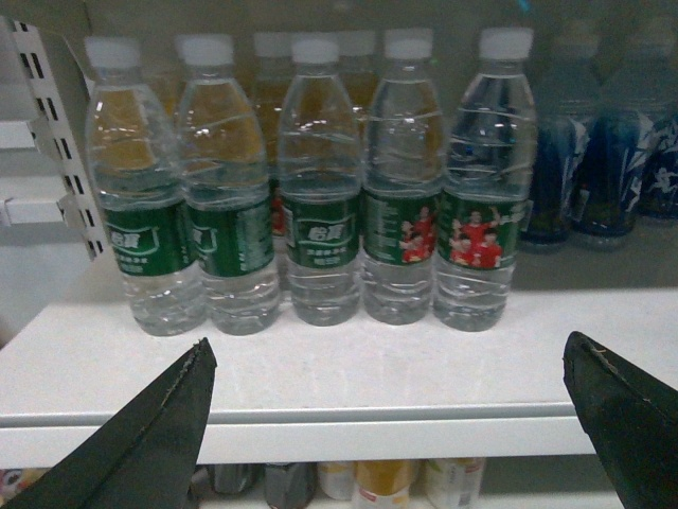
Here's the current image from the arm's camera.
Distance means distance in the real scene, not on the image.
- Now find how far point column 552, row 128 is from point column 327, row 312. Roughly is fine. Reply in plain English.
- Around 11 inches.
- Where along the depth axis is point column 327, row 312, counting from the camera? Roughly is fine. Reply in plain English.
- 14 inches, roughly.
- What's the spatial distance between point column 126, row 215 and point column 324, row 84? Roughly is fine. Reply in plain English.
- About 7 inches.
- Point column 126, row 215 is how far from the camera? Roughly is fine. Reply in plain English.
- Depth: 12 inches.
- Camera distance of point column 324, row 84? Roughly is fine. Reply in plain English.
- That's 11 inches.
- I'd like the distance from the camera to point column 552, row 128. Roughly is fine. Reply in plain English.
- About 16 inches.
